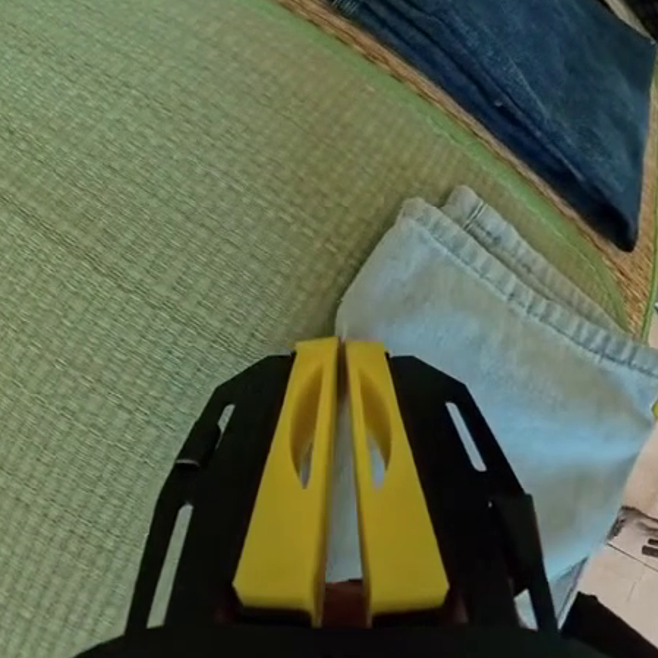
- Work out how far pixel (292, 157) is from the camera's viewpoint.
- Estimated at 22 cm.
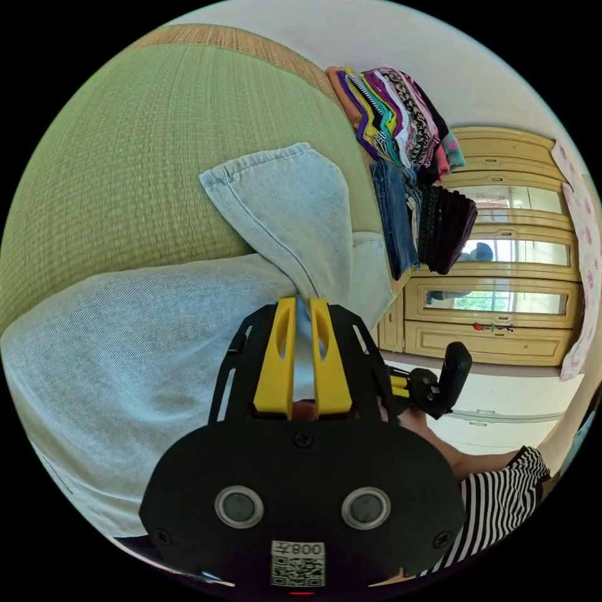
- Work out how far pixel (438, 212) is from the camera's viewpoint.
- Estimated at 65 cm.
